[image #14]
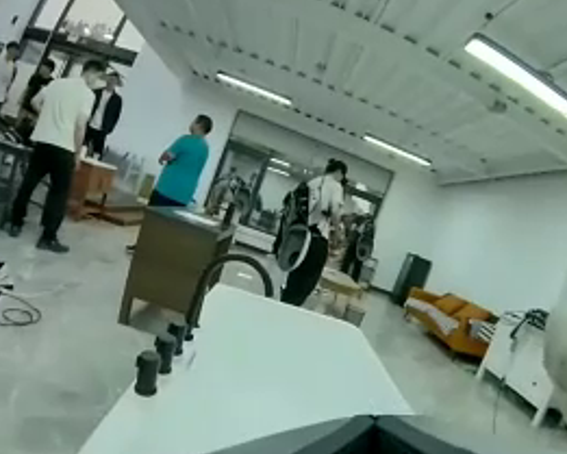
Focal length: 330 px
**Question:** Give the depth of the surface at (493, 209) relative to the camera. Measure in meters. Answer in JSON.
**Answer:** {"value_m": 4.25}

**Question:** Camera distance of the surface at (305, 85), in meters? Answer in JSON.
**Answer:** {"value_m": 4.76}

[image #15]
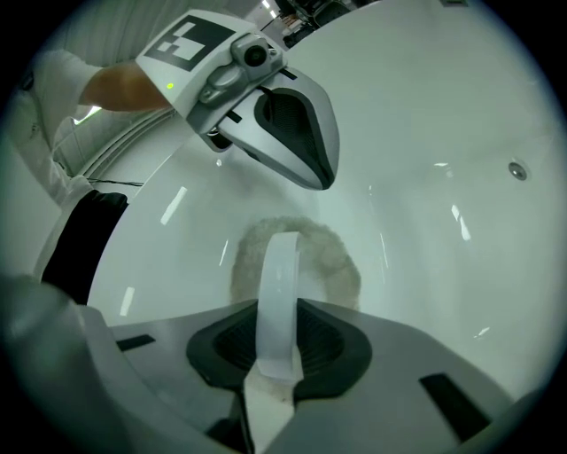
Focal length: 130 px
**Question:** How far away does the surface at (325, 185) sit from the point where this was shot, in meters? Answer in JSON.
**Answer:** {"value_m": 0.11}

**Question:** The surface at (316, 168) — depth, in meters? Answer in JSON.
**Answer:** {"value_m": 0.10}

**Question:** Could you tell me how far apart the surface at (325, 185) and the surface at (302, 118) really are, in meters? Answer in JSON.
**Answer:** {"value_m": 0.06}

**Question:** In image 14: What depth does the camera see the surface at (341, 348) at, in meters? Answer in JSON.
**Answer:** {"value_m": 1.26}

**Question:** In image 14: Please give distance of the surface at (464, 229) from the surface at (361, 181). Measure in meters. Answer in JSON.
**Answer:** {"value_m": 1.89}

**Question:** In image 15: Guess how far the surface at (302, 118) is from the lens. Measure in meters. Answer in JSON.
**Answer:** {"value_m": 0.09}

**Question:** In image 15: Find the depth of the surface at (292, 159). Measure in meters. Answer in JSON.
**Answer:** {"value_m": 0.09}

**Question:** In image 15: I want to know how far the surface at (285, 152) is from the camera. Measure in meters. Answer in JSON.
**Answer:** {"value_m": 0.09}

